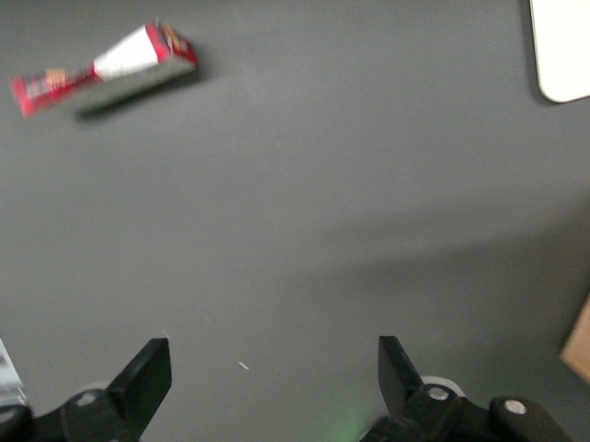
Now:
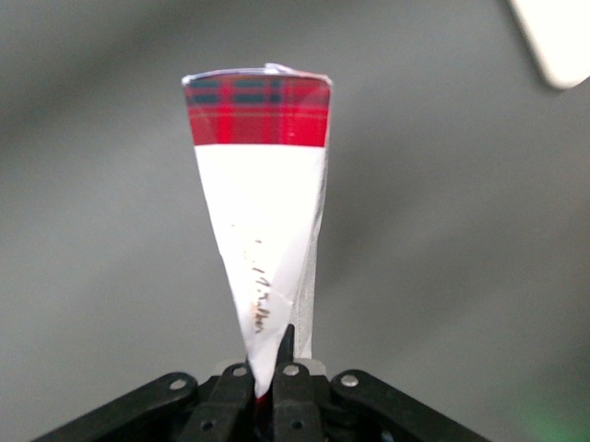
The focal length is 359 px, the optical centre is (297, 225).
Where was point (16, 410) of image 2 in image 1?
[28, 182]
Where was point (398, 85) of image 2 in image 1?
[411, 45]
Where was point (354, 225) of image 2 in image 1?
[333, 146]
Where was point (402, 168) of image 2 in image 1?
[389, 115]
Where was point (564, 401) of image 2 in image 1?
[455, 388]
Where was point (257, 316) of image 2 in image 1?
moved
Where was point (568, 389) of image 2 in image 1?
[462, 379]
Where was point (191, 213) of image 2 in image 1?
[212, 82]
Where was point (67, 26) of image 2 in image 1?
out of view
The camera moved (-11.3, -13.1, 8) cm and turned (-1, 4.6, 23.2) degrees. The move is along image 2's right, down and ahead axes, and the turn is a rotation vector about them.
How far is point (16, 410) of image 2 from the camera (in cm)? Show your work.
Match in image 1: (28, 182)
Lens distortion: small
Corrected for the turn = (28, 182) rotated by (1, -4.6, -23.2) degrees = (-15, 296)
Disparity in y = 296 - 410 = -114 px
Pixels from centre = 296 - 225 = 71 px
Depth = (focal length * move down - pixels from centre * move ahead) / disparity = (359 * (-13.1) - 71 * 8) / (-114) = (-4702.9 - 568) / (-114) = -5270.9 / (-114) = 46.2 cm
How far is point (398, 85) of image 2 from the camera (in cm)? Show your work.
Match in image 1: (411, 45)
Lens distortion: small
Corrected for the turn = (411, 45) rotated by (1, -4.6, -23.2) degrees = (301, 15)
Disparity in x = 301 - 398 = -97 px
Pixels from centre = 301 - 297 = 4 px
Depth = (focal length * move right - pixels from centre * move ahead) / disparity = (359 * (-11.3) - 4 * 8) / (-97) = (-4056.7 - 32) / (-97) = -4088.7 / (-97) = 42.2 cm
